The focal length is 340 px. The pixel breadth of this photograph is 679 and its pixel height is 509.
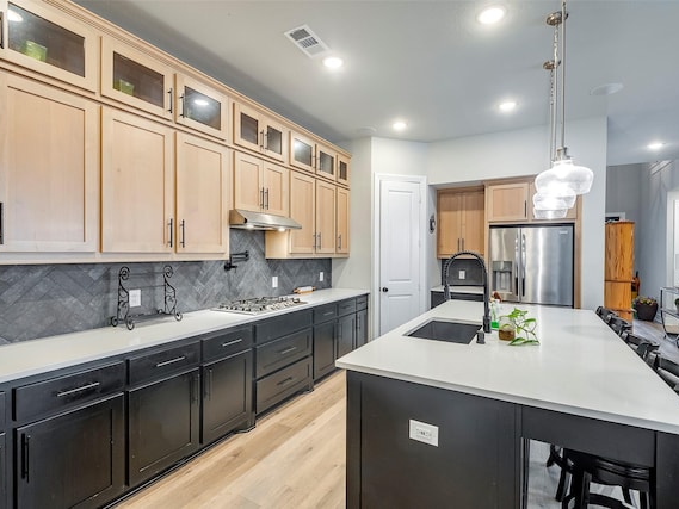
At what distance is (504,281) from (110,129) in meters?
4.20

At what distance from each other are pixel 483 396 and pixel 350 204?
361 cm

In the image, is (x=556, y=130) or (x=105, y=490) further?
(x=556, y=130)

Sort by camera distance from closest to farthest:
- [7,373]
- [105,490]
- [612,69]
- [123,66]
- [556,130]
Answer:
[7,373] < [105,490] < [123,66] < [612,69] < [556,130]

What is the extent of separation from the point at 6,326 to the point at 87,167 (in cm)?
94

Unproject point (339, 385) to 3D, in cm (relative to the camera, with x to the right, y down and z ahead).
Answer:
(1, 138, 360)

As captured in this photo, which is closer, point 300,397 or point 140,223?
point 140,223

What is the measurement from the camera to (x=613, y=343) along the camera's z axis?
1871 millimetres

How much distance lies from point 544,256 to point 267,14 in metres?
3.73

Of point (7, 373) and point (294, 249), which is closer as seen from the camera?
point (7, 373)

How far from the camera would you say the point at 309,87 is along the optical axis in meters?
3.18

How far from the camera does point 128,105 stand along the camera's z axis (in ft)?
7.00

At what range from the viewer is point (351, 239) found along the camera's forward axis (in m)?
4.64

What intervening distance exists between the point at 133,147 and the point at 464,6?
2227mm

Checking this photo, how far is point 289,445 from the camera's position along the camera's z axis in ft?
8.17

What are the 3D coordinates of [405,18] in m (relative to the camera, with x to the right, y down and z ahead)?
(0.43, -1.53, 2.21)

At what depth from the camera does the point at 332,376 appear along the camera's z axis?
385 centimetres

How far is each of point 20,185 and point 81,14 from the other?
0.99 meters

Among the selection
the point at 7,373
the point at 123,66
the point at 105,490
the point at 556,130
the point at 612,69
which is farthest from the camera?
the point at 556,130

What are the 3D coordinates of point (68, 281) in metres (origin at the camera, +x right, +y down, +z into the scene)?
(-1.63, 0.17, 2.12)

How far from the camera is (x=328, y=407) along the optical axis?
10.2 feet

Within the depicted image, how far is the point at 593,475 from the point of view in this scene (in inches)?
52.0

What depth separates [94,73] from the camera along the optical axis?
1970 mm
